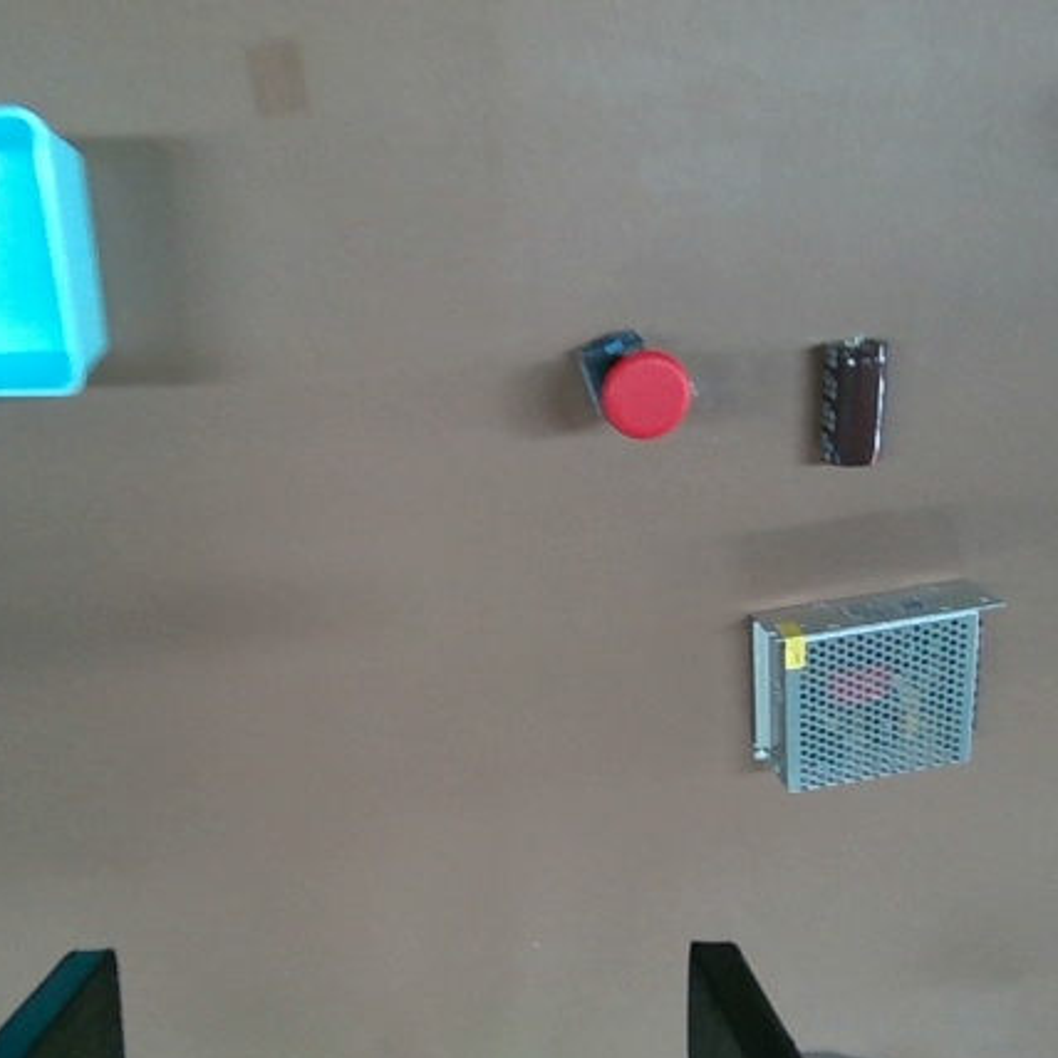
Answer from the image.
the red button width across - 0.039 m.
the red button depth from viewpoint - 0.415 m.
